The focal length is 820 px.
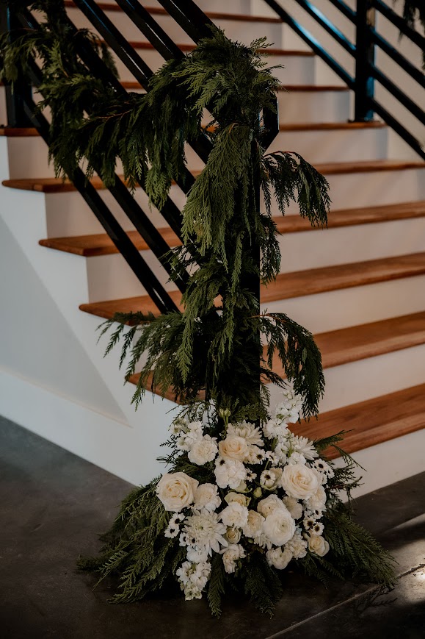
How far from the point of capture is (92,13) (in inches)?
99.2

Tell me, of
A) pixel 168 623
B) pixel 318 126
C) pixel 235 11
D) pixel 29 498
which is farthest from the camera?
pixel 235 11

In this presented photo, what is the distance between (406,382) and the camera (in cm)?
282

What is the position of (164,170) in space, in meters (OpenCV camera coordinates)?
(-0.12, -0.37, 2.02)

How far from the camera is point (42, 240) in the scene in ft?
9.18

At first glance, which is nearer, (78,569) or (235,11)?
(78,569)

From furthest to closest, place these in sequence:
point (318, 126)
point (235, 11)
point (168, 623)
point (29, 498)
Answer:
1. point (235, 11)
2. point (318, 126)
3. point (29, 498)
4. point (168, 623)

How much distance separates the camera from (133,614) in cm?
194

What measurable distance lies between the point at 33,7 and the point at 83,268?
83 cm

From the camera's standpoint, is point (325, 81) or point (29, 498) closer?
point (29, 498)

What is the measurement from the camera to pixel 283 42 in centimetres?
418

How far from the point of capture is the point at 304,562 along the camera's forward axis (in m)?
2.04

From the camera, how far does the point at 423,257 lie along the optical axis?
323 cm

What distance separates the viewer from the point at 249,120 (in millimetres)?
1921

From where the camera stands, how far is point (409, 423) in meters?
2.54

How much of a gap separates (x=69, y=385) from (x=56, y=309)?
0.29 metres

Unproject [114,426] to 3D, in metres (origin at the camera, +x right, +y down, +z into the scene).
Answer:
(-0.33, 0.36, 2.74)

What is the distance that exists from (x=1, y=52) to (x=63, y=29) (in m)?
0.44

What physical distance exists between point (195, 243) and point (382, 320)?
1197mm

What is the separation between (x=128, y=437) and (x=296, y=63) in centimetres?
212

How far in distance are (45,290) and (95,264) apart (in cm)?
32

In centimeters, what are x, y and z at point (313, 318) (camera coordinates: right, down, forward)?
(34, 0, 277)
